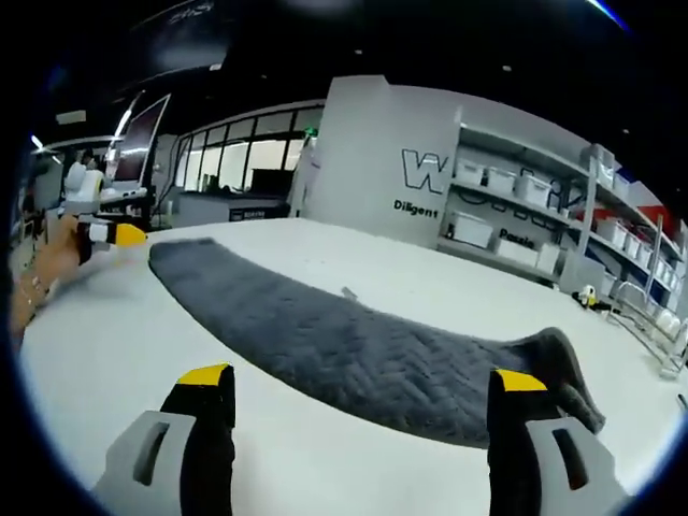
> From where this photo was taken, how far away is the towel at (x=355, y=349)? Reply in plain English.
Approximately 0.22 m.
> From where this photo was taken, how far away is the spot at (x=326, y=210)? Reply in plain English.
Approximately 2.78 m.
> From where this photo was taken, how far away is the spot at (x=481, y=137)? Reply in plain English.
Approximately 1.68 m.
> From where this photo was taken, how far away is the spot at (x=374, y=162)? Reply in plain English.
Approximately 2.52 m.
> From where this photo was taken, how far away is the spot at (x=182, y=196)? Reply in plain English.
Approximately 2.19 m.
